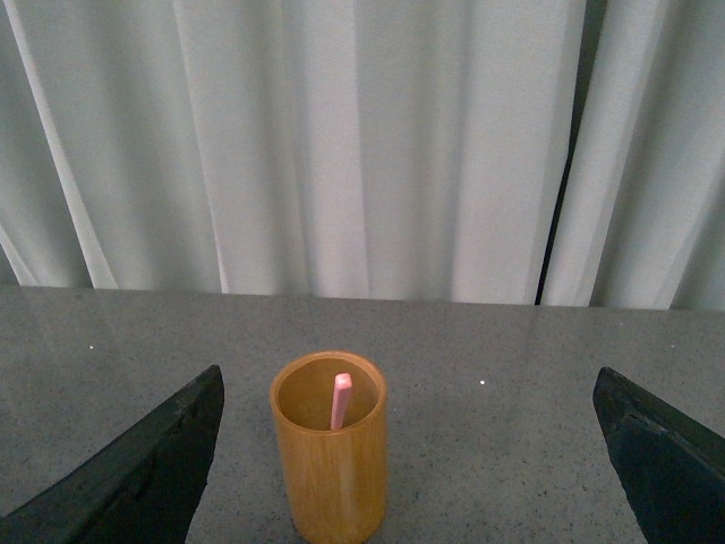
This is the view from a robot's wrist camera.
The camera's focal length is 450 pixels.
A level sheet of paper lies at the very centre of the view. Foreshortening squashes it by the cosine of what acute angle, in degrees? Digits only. 62
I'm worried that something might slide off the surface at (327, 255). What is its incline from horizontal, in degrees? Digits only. 86
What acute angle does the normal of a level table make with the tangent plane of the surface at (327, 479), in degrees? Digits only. 1
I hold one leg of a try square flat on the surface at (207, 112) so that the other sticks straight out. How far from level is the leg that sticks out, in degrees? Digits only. 3
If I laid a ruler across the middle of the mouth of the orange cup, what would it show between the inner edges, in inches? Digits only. 3
